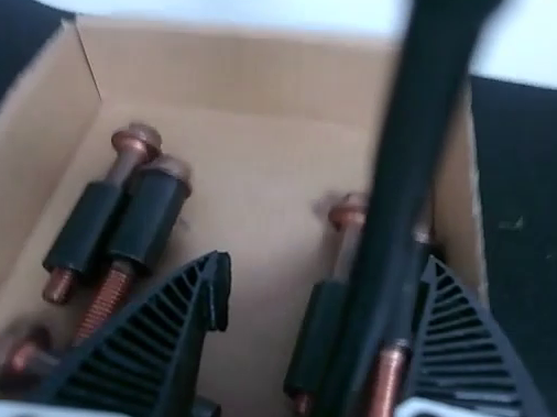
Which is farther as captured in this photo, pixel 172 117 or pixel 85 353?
pixel 172 117

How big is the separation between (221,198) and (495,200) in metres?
0.09

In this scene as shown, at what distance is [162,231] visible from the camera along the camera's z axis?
155 millimetres

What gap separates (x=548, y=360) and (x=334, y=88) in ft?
0.35

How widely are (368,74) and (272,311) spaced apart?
0.08 m

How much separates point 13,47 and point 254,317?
17.1cm

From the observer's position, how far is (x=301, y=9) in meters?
0.20

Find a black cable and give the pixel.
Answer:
[428,131]

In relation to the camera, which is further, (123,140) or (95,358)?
(123,140)

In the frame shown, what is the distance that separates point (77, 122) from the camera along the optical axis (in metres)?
0.19

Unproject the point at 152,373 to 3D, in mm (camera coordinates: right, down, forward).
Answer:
(-23, 30, 89)

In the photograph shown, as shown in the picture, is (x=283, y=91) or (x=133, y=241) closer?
(x=133, y=241)

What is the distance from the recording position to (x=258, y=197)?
170mm

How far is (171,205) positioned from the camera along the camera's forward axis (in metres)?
0.16

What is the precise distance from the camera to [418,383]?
88 millimetres

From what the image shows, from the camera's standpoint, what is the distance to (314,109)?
18.2 cm

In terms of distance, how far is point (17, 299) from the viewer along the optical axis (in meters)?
0.16

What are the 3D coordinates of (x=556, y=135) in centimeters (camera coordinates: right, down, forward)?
(10.1, -2.7, 18.4)
